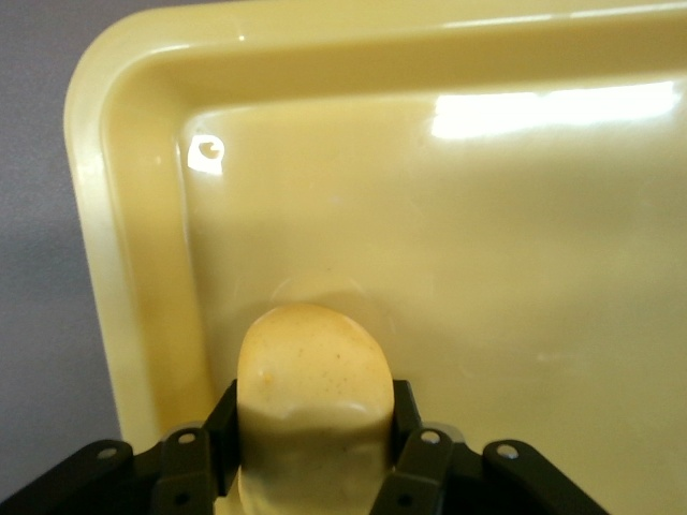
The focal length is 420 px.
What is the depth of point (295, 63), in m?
0.138
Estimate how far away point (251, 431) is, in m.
0.137
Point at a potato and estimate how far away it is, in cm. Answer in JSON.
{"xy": [311, 396], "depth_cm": 13.8}
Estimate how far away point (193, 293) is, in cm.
17.2
